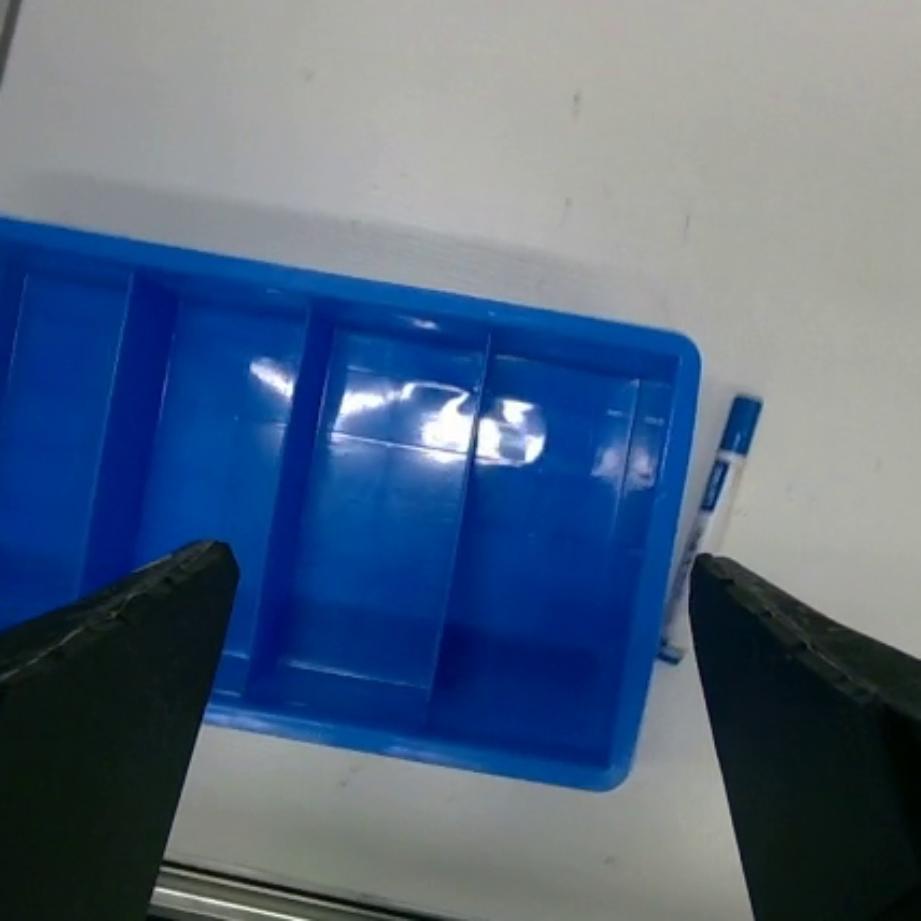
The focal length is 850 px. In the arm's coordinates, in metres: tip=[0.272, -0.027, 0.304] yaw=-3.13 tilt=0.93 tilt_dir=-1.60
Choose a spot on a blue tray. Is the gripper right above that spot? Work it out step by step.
Blue tray: pixel (440, 476)
Spot straight below the gripper: (455, 532)
Gap right in the image ≈ -0.008 m
Gap up in the image ≈ 0.028 m
Image right, in the arm's axes = (cos(yaw), sin(yaw)) = (cos(-3.13), sin(-3.13)) = (-1.000, -0.012)
Image up, in the arm's axes = (-sin(yaw), cos(yaw)) = (0.012, -1.000)
Move = gap right × image right + gap up × image up = -0.008 × (-1.000, -0.012) + 0.028 × (0.012, -1.000) = (0.008, -0.028) m
New position = tip + move = (0.272, -0.027) + (0.008, -0.028) = (0.280, -0.055) m
Length of the move = √(0.008² + (-0.028)²) = 0.029 m
Lined up (within 0.02 m)? 0.029 ≥ 0.02, so no
